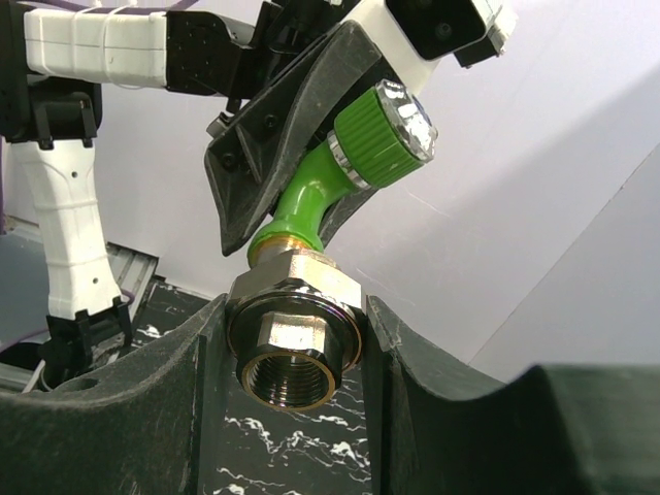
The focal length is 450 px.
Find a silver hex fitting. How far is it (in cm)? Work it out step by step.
Position in the image: (296, 303)
Endpoints: (293, 250), (299, 409)
Span in the image = √((299 − 293)² + (409 − 250)²) = 159 px
Real span ≈ 4.5 cm
Depth = focal length × real span / span in the image = 450 × 4.5 / 159 = 12.7 cm
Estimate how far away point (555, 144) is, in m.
0.777
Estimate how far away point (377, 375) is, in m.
0.106
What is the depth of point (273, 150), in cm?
21.1
